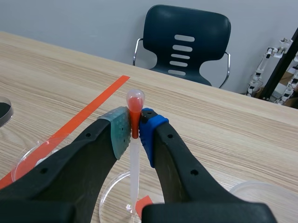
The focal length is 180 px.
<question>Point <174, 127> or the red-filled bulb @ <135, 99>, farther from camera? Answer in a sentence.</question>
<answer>The farther one is point <174, 127>.</answer>
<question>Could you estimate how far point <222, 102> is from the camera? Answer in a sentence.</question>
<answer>I'd estimate 39.5 centimetres.</answer>
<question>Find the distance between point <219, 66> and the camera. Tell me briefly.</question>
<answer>116.7 centimetres or so.</answer>
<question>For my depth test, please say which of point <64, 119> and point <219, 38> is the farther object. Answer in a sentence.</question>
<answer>Point <219, 38> is further away.</answer>
